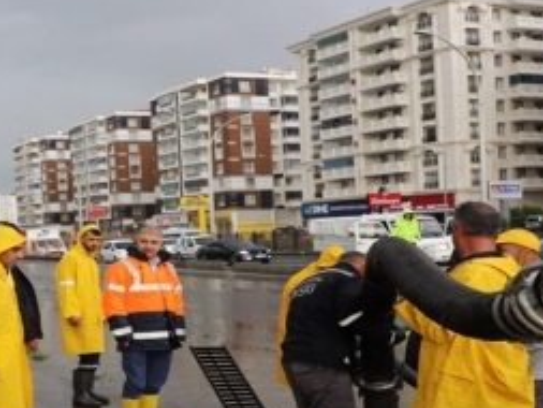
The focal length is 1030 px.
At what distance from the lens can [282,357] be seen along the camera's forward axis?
250 inches

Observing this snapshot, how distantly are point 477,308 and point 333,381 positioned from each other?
3.30 meters

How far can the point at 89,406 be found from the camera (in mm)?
9627

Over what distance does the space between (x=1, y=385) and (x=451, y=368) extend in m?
3.05

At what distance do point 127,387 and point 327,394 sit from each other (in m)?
2.36

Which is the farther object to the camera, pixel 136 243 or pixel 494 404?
pixel 136 243

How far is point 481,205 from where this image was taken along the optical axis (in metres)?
5.02

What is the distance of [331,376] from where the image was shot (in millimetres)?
6043

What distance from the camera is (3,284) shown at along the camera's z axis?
650 cm

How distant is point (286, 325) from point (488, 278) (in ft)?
5.96

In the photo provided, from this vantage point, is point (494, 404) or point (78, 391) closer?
point (494, 404)

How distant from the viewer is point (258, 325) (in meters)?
18.5

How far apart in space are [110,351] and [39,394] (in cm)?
433

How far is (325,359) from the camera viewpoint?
6.04 meters

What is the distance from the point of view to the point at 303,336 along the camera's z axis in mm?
6121

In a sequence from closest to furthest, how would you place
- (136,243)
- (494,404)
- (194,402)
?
(494,404) < (136,243) < (194,402)

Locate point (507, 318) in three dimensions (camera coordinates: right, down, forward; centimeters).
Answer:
(58, 29, 263)

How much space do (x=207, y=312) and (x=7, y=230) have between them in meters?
15.0

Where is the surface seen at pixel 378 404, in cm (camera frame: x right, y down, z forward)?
(65, 123, 639)

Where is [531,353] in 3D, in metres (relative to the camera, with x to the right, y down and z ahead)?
(1.33, 0.78, 5.53)

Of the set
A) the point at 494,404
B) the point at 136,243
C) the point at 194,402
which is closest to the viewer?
the point at 494,404

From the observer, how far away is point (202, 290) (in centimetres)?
2858
